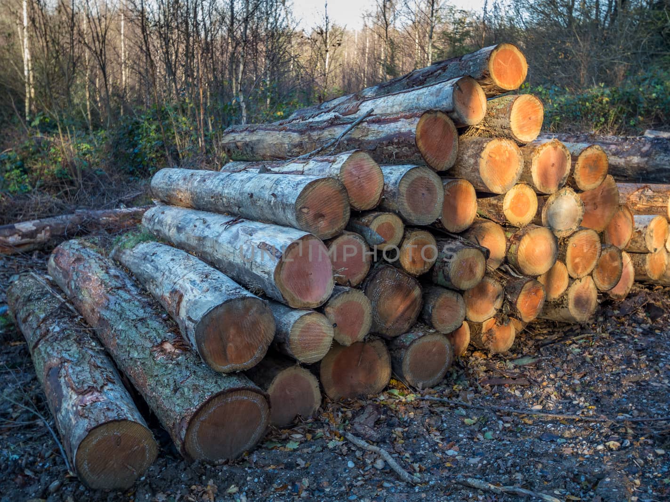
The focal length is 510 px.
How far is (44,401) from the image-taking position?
12.8ft

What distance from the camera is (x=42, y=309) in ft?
15.0

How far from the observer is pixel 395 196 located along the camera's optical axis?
372 centimetres

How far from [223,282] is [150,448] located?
1.06 m

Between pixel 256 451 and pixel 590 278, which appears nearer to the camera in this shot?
pixel 256 451

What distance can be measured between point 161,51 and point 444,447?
9.58 metres

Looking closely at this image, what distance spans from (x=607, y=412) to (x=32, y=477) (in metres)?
3.66

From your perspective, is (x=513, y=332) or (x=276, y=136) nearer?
(x=513, y=332)

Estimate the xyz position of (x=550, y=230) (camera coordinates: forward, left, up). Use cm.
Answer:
(434, -185, 18)

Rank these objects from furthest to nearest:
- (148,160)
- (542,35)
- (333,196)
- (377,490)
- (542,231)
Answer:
(542,35) → (148,160) → (542,231) → (333,196) → (377,490)

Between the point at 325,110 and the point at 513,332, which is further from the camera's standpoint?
the point at 325,110

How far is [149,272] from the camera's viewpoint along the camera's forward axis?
4.22 metres

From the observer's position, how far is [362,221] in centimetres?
376

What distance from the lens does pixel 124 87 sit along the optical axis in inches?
531

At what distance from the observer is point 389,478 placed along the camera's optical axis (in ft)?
9.55

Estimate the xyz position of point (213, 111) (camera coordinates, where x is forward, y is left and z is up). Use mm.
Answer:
(10348, 2461, 2816)

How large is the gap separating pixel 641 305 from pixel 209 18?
29.2ft

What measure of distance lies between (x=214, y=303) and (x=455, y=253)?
72.7 inches

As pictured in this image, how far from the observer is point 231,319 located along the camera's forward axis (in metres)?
3.09

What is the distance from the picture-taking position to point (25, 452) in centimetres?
323

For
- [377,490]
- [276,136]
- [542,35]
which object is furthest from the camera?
[542,35]

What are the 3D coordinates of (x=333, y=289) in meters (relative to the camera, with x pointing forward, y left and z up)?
(3.55, 0.01, -0.27)

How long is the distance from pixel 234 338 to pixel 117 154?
9.03 m
